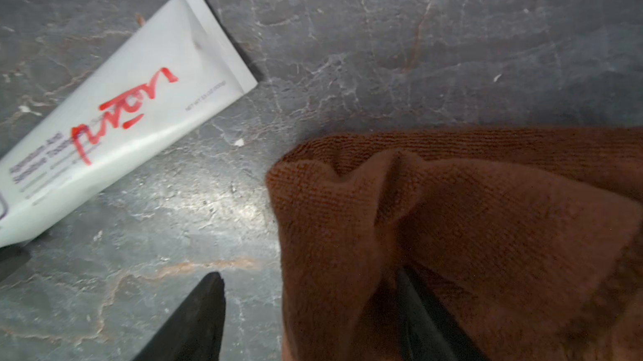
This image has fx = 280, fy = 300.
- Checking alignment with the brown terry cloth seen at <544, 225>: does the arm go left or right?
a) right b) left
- a
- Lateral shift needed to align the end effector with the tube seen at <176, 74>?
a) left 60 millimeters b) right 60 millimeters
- a
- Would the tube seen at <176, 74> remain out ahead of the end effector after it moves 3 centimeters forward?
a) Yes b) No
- a
